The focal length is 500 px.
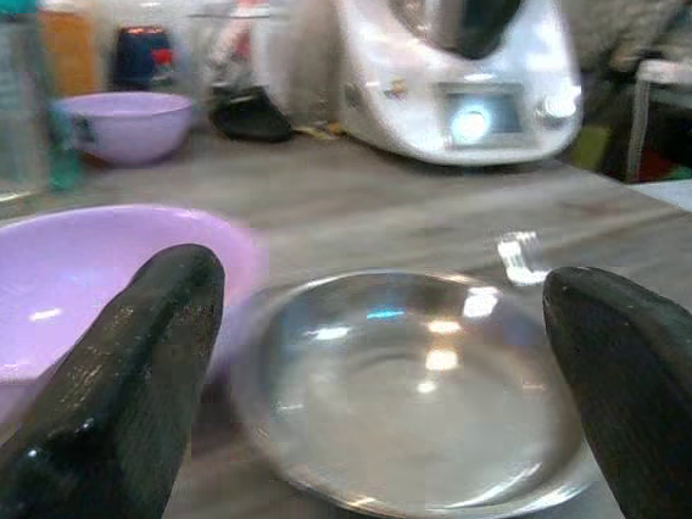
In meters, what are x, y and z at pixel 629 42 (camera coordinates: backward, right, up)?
(-0.690, 0.403, 0.309)

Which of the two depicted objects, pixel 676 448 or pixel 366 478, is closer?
pixel 676 448

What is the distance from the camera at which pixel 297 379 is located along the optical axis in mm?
219

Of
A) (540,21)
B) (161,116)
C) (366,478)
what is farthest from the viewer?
(540,21)

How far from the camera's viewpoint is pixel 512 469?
0.19 meters

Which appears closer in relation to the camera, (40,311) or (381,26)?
(40,311)

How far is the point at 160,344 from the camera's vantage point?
0.227 ft

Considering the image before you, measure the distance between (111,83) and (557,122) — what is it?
52.4cm

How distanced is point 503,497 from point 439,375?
71 mm

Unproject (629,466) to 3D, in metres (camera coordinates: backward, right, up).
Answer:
(-0.075, 0.043, -0.031)

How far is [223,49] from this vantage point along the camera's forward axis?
0.61 m

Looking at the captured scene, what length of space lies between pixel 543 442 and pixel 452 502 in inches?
1.82

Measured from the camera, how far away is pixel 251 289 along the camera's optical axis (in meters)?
0.20

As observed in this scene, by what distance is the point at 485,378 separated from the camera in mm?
233

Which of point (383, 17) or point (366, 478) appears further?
point (383, 17)

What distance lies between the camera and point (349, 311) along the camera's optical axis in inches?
9.96

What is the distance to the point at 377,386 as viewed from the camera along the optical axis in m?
0.23

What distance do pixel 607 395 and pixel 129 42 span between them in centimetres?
63.0

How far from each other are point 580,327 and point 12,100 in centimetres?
41.0

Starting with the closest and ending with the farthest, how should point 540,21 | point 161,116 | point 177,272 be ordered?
point 177,272, point 161,116, point 540,21

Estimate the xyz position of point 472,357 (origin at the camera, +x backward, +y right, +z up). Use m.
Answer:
(-0.244, 0.062, -0.048)

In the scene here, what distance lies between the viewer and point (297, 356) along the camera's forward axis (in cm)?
22.6

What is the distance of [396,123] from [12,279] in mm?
384
